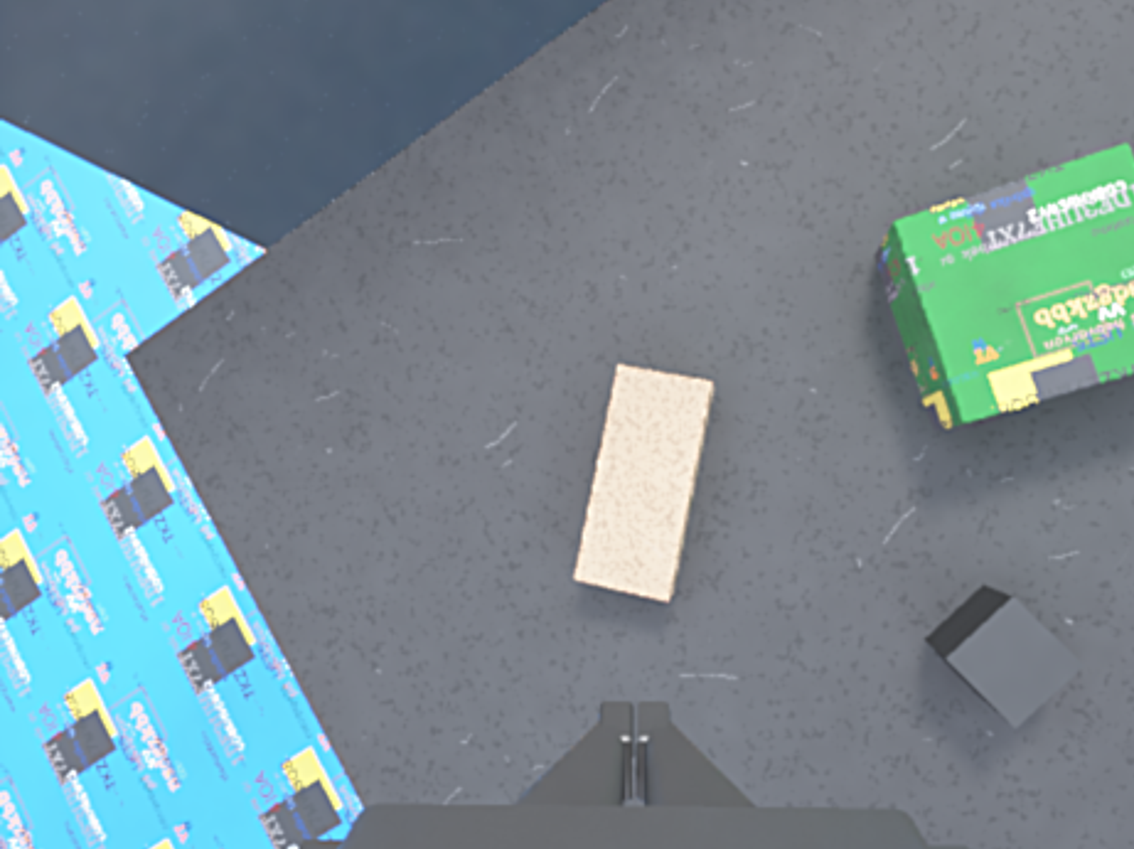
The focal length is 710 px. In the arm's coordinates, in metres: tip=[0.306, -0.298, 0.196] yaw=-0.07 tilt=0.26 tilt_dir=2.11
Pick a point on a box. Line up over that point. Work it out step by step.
Box: at (645, 483)
Where the gripper would land: (699, 583)
Offset right in the image: about -0.028 m
Offset up in the image: about 0.056 m
Image right, in the arm's axes = (cos(yaw), sin(yaw)) = (cos(-0.07), sin(-0.07)) = (0.998, -0.070)
Image up, in the arm's axes = (-sin(yaw), cos(yaw)) = (0.070, 0.998)
Move = offset right * image right + offset up * image up = -0.028 * (0.998, -0.070) + 0.056 * (0.070, 0.998) = (-0.024, 0.058) m
New position = tip + move = (0.306, -0.298) + (-0.024, 0.058) = (0.282, -0.240) m
Length of the move = sqrt((-0.024)^2 + 0.058^2) = 0.063 m
Already lined up (within 0.02 m)? 0.063 >= 0.02, so no
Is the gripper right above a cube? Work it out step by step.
Cube: at (1004, 653)
Where the gripper would land: (699, 583)
Offset right in the image: about 0.146 m
Offset up in the image: about -0.023 m
Image right, in the arm's axes = (cos(yaw), sin(yaw)) = (cos(-0.07), sin(-0.07)) = (0.998, -0.070)
Image up, in the arm's axes = (-sin(yaw), cos(yaw)) = (0.070, 0.998)
Move = offset right * image right + offset up * image up = 0.146 * (0.998, -0.070) + (-0.023) * (0.070, 0.998) = (0.144, -0.033) m
New position = tip + move = (0.306, -0.298) + (0.144, -0.033) = (0.450, -0.331) m
Length of the move = sqrt(0.144^2 + (-0.033)^2) = 0.148 m
Lined up (within 0.02 m)? 0.148 >= 0.02, so no
